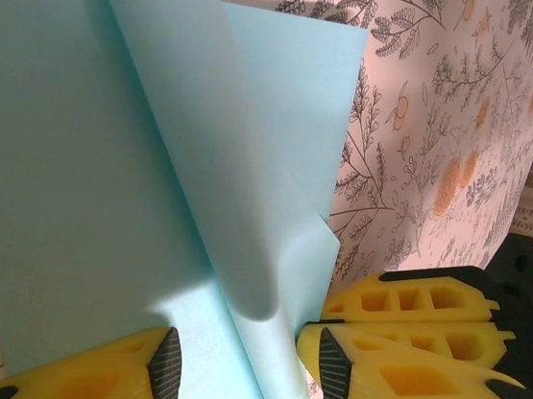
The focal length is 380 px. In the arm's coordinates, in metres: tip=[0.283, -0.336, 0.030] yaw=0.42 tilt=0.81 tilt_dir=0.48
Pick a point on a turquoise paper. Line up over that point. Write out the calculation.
Turquoise paper: at (95, 256)
Spot straight below the gripper: (210, 317)
Offset right in the picture: about -0.028 m
Offset up in the picture: about 0.031 m
Picture right, in the arm's axes = (cos(yaw), sin(yaw)) = (cos(0.42), sin(0.42)) = (0.913, 0.408)
Picture up, in the arm's axes = (-sin(yaw), cos(yaw)) = (-0.408, 0.913)
Move = offset right * picture right + offset up * picture up = -0.028 * (0.913, 0.408) + 0.031 * (-0.408, 0.913) = (-0.038, 0.017) m
Goal = tip + move = (0.283, -0.336) + (-0.038, 0.017) = (0.245, -0.319) m
Distance to move = sqrt((-0.038)^2 + 0.017^2) = 0.042 m
Lined up to begin with (within 0.02 m)? 0.042 >= 0.02, so no
